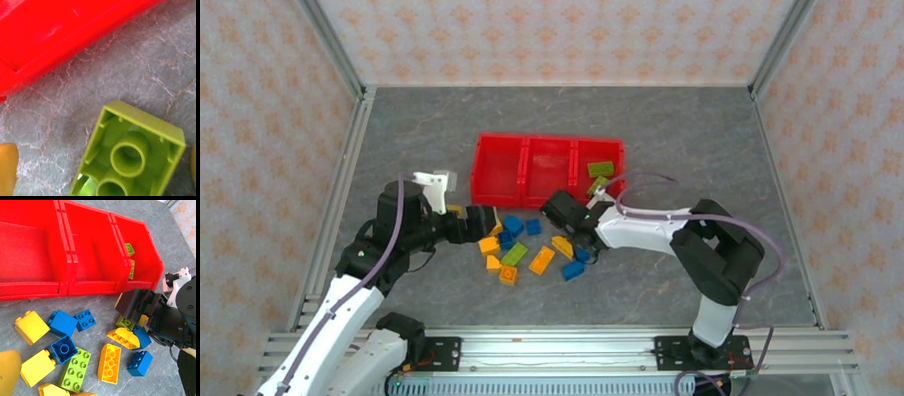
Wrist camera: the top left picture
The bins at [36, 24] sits 60 mm from the gripper's fingertips.
